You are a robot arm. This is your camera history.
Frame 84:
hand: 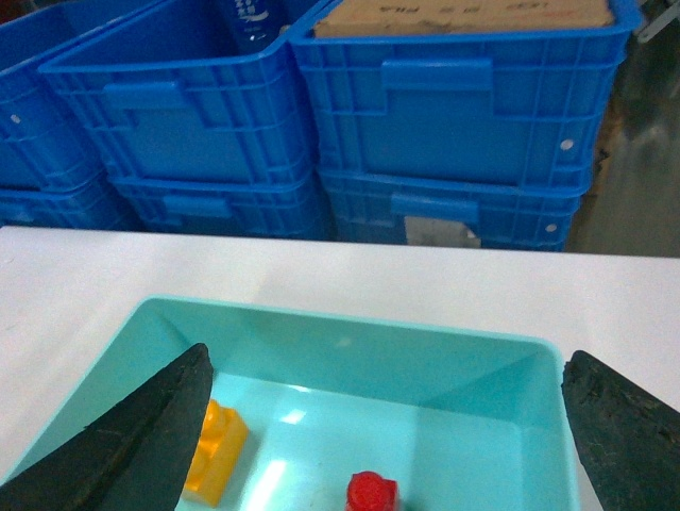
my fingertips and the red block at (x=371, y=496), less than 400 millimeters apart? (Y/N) Y
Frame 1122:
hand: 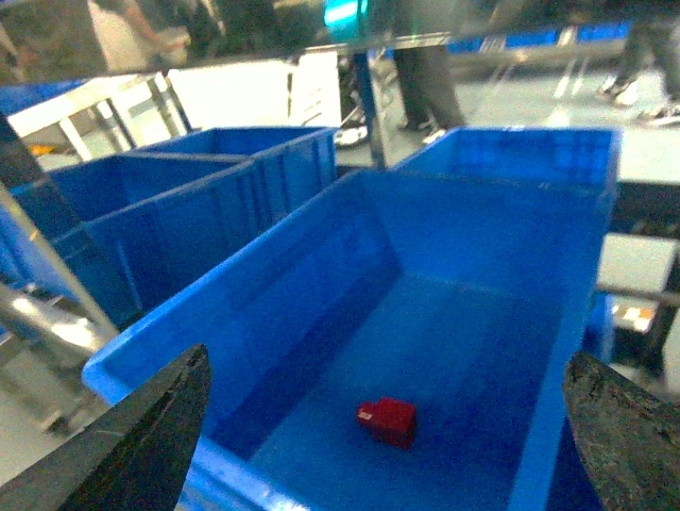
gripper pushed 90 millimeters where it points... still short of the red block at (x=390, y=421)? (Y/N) Y
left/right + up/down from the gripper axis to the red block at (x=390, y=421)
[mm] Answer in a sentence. The gripper is lined up with the red block at (x=390, y=421) once it moves 30 millimeters right and 267 millimeters down.
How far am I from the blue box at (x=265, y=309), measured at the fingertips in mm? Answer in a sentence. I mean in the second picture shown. Measured from the fingertips, the blue box at (x=265, y=309) is 398 millimeters away.
